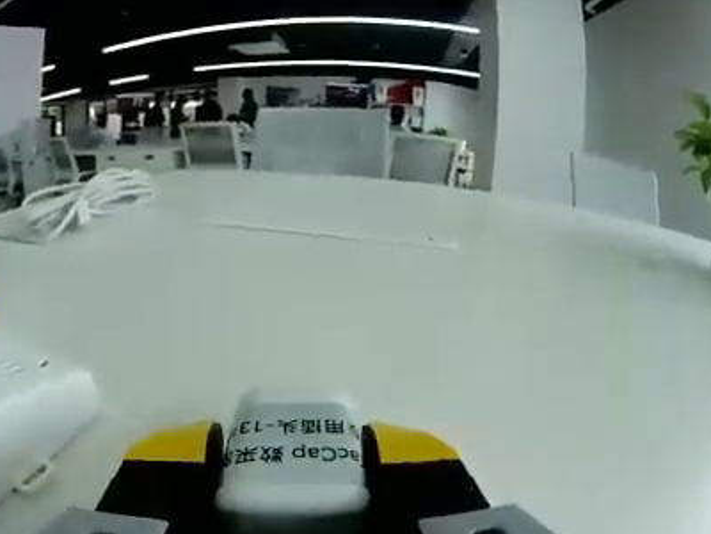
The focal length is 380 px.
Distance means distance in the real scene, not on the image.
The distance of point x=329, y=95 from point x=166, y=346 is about 485.2cm.
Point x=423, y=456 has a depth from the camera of 8.7cm.
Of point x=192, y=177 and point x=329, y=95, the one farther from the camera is point x=329, y=95.
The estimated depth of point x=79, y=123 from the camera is 397.2cm.
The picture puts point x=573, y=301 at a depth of 28.3cm.
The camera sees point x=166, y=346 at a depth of 17.8cm.
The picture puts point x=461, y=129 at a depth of 449.4cm.
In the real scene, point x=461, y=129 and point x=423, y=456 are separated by 495.7cm, point to point.
